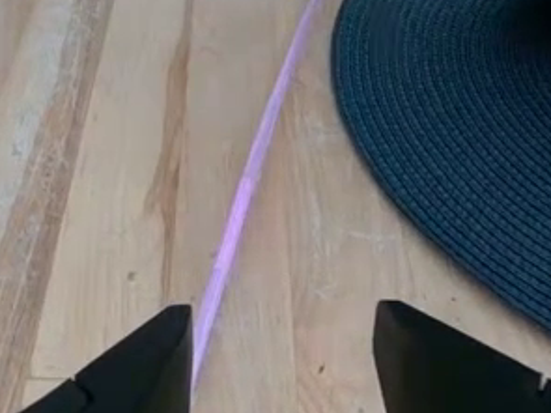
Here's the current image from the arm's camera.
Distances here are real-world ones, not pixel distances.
From the spot at pixel (144, 271) to the spot at pixel (42, 23) it is 18 centimeters.
From the spot at pixel (383, 96) to the spot at pixel (120, 365) it is 25 centimeters.
From the spot at pixel (221, 28) to the spot at pixel (266, 71) it is 4 centimeters.
The camera depth at the spot at pixel (383, 96) is 30 centimeters.
For the spot at pixel (120, 365) versus the spot at pixel (42, 23), closer to the camera is the spot at pixel (120, 365).
The depth of the spot at pixel (221, 28) is 34 centimeters.
Seen from the camera, the spot at pixel (96, 150) lies at a depth of 27 centimeters.
Along the camera's viewing axis, the spot at pixel (266, 71) is 31 centimeters out.
